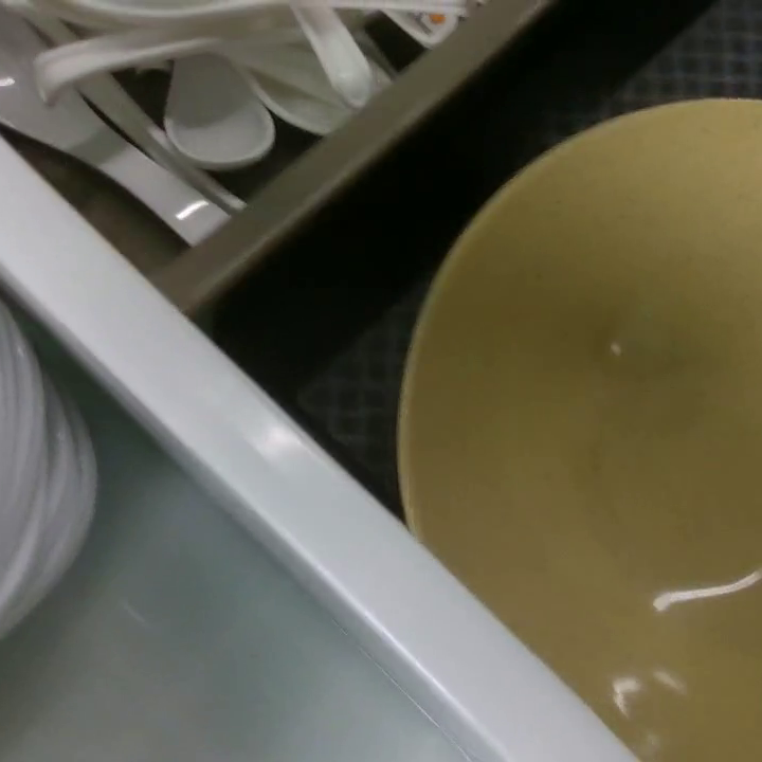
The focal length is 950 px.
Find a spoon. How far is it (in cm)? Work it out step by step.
Position in the image: (216, 120)
Edge pixels: (173, 143), (249, 87)
Span in the image = sqrt((249 - 173)**2 + (143 - 87)**2) = 94 px
True span ~ 3.7 cm
Distance from the camera = focal length * true span / span in the image = 950 * 3.7 / 94 = 37.4 cm
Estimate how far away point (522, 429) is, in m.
0.324
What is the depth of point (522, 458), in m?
0.323
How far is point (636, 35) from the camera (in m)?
0.409
